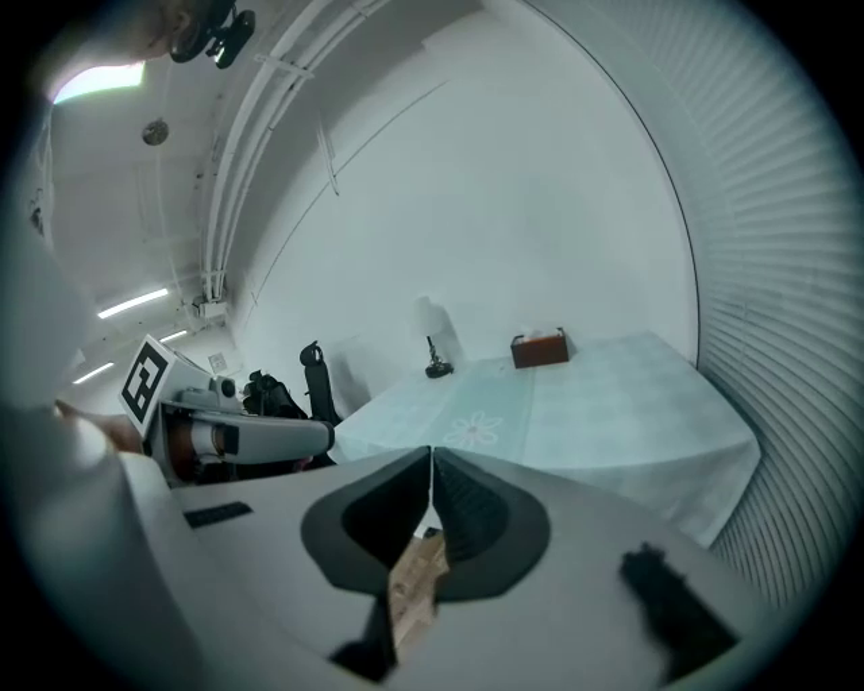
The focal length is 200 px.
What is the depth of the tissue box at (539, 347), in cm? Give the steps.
True size ≈ 19.8 cm
Opposite edges: (512, 352), (567, 343)
Size in the image = √((567 - 512)² + (352 - 343)²) = 56 px
Depth = focal length · true size / size in the image = 200 · 19.8 / 56 = 70.7 cm
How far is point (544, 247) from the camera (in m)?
0.69
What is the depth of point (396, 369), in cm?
128.6
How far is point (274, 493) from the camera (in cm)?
5.0
